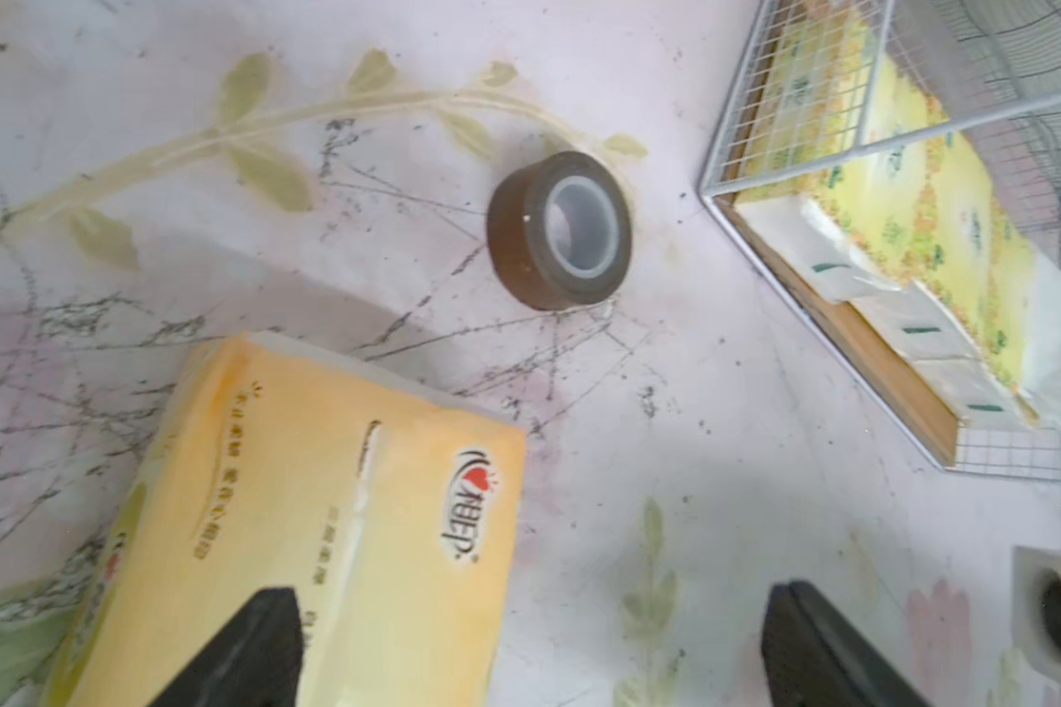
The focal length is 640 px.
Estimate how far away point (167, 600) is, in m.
0.137
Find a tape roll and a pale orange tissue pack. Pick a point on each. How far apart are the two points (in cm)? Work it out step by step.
Tape roll: pixel (560, 228), depth ≈ 24.5 cm
Pale orange tissue pack: pixel (326, 481), depth ≈ 15.9 cm
Offset in the image plane ≈ 8.8 cm
Depth offset = 24.5 - 15.9 = 8.6 cm
Distance = sqrt(offset in the image plane^2 + depth offset^2) = sqrt(8.8^2 + 8.6^2) = 12.3 cm
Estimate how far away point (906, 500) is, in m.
0.429
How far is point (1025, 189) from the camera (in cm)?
67.2
